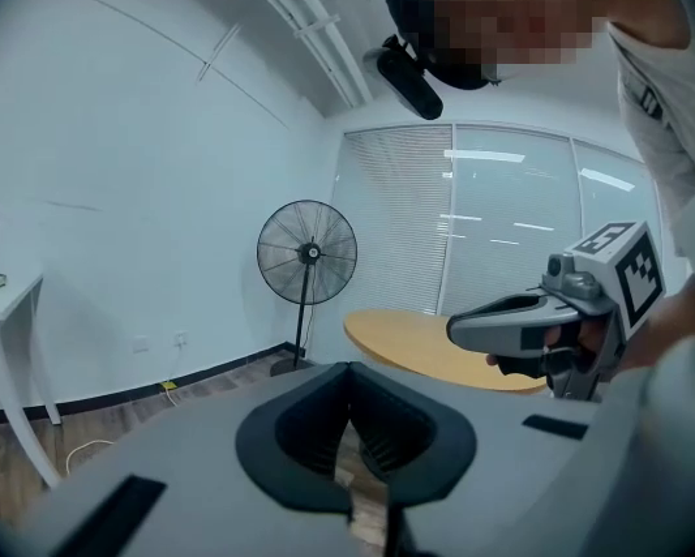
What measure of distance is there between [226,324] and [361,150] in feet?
6.685

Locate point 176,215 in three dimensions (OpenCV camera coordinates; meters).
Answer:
(-1.039, -0.370, 0.944)

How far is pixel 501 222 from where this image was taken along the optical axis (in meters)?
1.290

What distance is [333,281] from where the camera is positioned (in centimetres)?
158.9

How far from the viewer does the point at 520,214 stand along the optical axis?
1.217 metres

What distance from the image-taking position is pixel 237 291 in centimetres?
146.5

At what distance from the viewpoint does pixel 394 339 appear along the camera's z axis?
30.12 inches

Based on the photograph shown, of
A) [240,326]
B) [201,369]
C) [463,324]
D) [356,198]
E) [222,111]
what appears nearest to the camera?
[463,324]

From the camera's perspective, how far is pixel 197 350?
3.913ft

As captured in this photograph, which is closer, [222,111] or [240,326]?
[222,111]

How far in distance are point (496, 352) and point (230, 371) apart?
1887 millimetres

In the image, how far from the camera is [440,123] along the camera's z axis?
143.8 cm

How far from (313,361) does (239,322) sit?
2.857ft

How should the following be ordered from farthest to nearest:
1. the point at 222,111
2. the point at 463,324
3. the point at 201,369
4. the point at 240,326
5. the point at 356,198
1. the point at 356,198
2. the point at 240,326
3. the point at 201,369
4. the point at 222,111
5. the point at 463,324

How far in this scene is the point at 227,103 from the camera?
0.983 m

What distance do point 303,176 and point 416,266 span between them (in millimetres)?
1453

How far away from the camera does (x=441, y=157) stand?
4.823 ft

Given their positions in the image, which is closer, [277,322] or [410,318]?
[410,318]

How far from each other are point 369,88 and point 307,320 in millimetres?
2773

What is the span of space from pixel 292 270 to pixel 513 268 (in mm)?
1739

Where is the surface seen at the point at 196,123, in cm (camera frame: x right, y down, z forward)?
(-96.8, -97.6, 85.9)

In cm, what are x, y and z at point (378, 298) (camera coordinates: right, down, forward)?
(27.6, 17.4, 171.7)

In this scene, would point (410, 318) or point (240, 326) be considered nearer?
point (410, 318)
